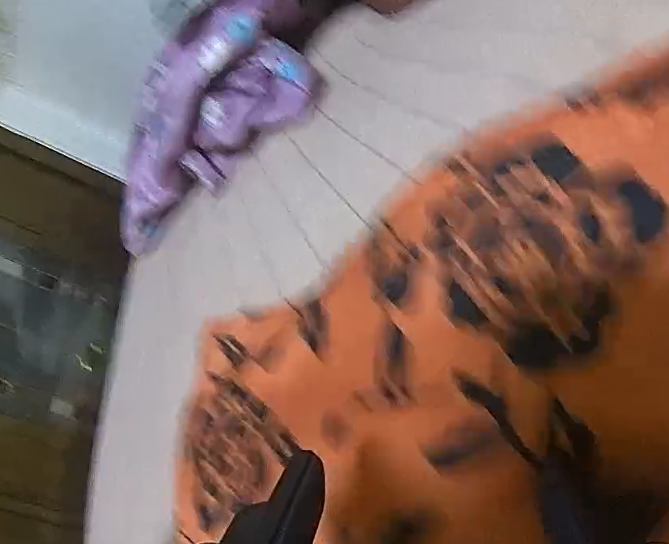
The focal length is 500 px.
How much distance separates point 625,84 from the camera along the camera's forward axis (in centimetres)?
12.2

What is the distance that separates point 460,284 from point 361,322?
0.05 m

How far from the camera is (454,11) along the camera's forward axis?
30.2 centimetres

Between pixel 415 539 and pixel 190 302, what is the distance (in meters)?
0.36

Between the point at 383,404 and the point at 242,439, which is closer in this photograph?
the point at 383,404

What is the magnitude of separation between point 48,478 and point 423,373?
1003 mm

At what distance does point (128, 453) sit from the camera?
1.502 ft

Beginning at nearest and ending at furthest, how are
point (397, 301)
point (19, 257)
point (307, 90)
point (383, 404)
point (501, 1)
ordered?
point (383, 404) < point (397, 301) < point (501, 1) < point (307, 90) < point (19, 257)

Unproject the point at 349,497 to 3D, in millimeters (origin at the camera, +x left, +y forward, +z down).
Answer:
(-3, 139, 68)

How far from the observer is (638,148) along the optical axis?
4.51 inches

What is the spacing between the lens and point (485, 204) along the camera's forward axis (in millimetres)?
152

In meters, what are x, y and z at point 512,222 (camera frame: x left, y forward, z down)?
(-0.053, 0.142, -0.016)

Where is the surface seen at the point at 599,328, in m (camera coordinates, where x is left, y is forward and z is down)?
(-0.065, 0.109, 0.013)

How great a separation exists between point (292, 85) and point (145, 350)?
31.9 cm

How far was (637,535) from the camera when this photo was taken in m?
0.08

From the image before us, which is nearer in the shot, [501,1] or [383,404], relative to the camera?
[383,404]

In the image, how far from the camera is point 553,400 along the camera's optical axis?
0.356 feet

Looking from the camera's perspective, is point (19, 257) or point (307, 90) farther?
point (19, 257)

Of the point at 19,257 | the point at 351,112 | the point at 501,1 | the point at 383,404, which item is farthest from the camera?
the point at 19,257

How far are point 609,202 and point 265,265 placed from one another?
25.1 cm

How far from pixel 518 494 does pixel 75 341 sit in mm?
1059

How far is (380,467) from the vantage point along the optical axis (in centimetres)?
13.5

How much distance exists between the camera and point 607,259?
4.51 inches
